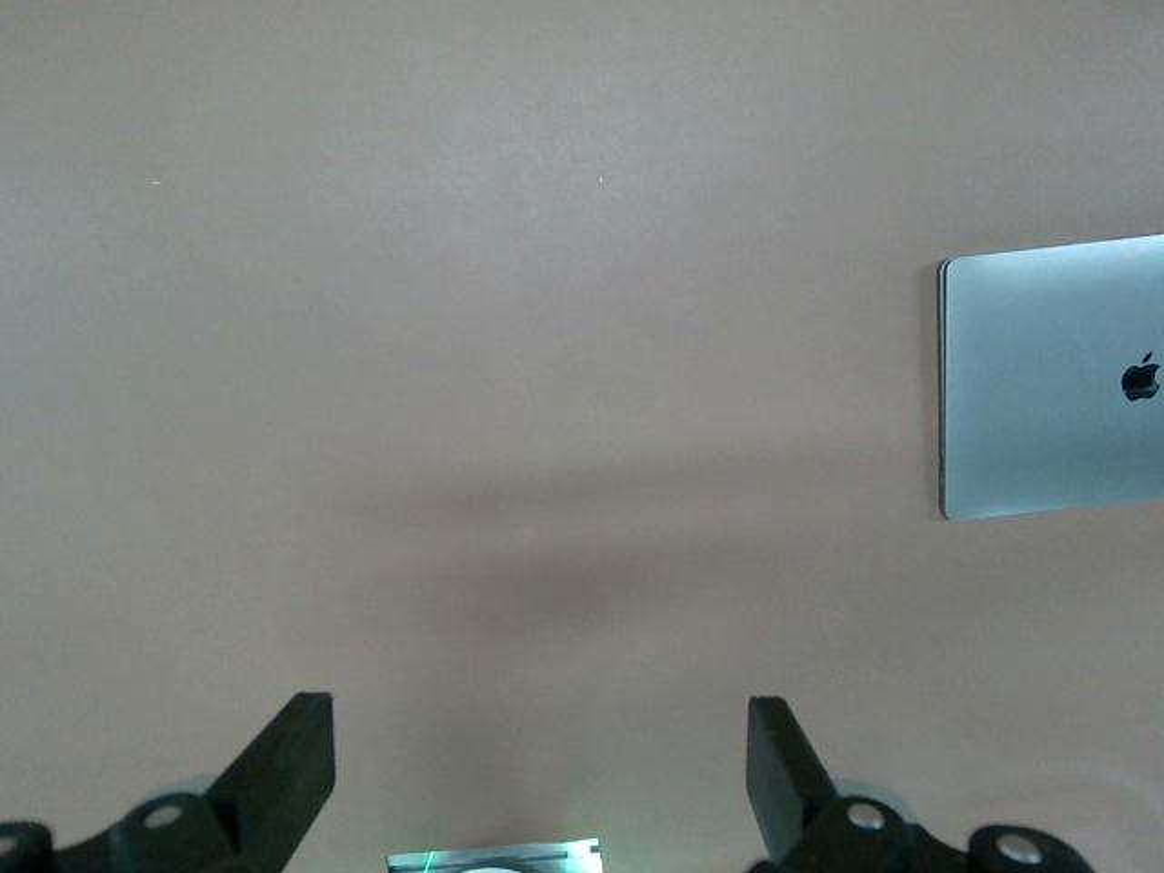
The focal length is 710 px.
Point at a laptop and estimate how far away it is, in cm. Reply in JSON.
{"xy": [1052, 331], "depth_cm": 54.1}
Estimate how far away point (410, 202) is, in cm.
52.0
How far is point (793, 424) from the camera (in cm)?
55.8
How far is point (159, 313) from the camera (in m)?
0.54
